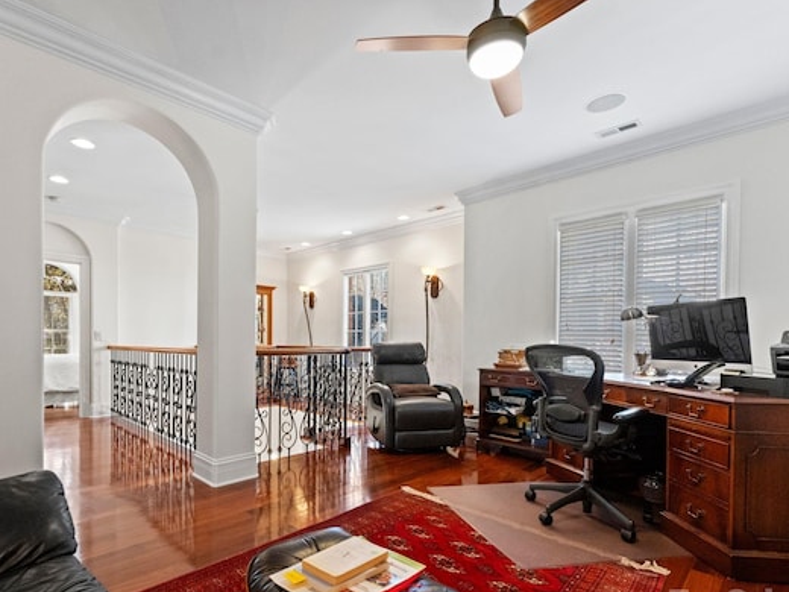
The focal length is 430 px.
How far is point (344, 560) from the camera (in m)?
1.39
